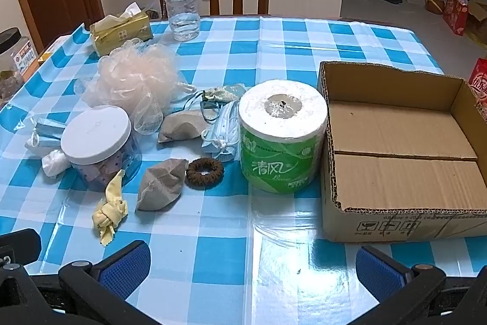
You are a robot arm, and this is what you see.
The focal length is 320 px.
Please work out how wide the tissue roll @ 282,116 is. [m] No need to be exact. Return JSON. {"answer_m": 0.09}
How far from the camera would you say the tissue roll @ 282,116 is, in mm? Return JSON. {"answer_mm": 336}
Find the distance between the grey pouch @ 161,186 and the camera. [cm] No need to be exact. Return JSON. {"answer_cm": 36}
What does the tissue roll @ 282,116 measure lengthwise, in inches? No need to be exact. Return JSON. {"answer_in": 5}
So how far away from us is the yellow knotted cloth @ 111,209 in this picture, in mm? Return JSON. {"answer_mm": 351}
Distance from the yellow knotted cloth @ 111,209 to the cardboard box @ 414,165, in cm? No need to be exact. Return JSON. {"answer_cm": 40}
